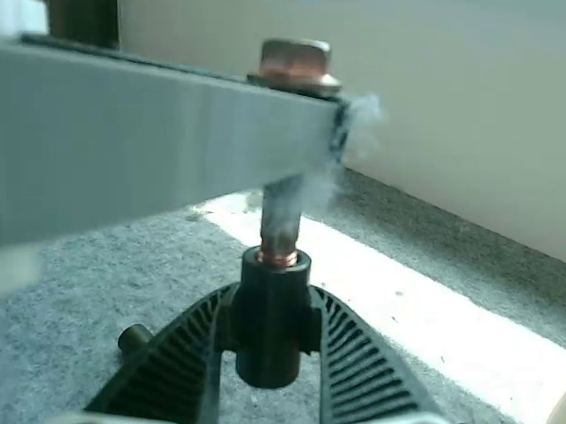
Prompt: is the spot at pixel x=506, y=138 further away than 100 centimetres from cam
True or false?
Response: False

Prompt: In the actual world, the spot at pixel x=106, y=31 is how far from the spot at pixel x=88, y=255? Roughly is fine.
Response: 52 centimetres

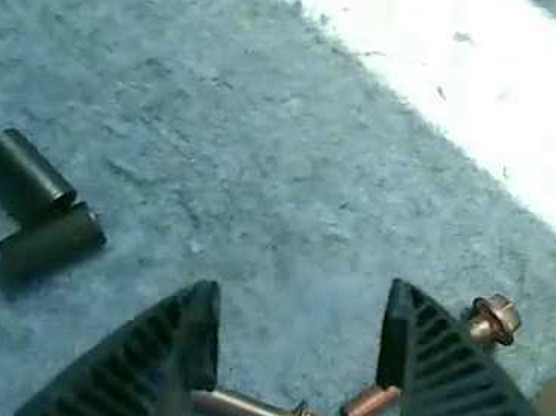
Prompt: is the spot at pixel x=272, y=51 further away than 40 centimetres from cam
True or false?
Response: False

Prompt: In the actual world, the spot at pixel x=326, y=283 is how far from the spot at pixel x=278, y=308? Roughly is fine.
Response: 2 centimetres

